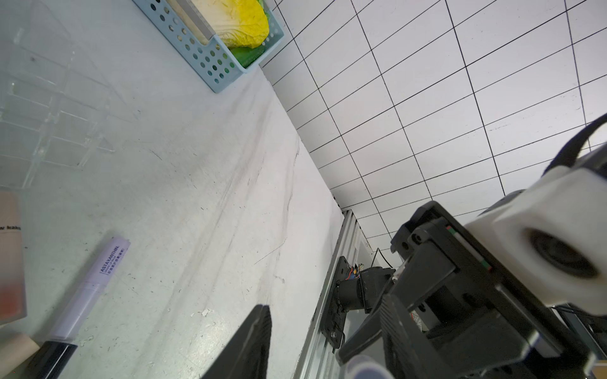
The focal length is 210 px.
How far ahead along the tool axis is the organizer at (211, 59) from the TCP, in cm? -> Something like 34.2 centimeters.
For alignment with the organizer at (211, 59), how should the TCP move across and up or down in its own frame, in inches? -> Move 6.6 inches to the left and 4.3 inches up.
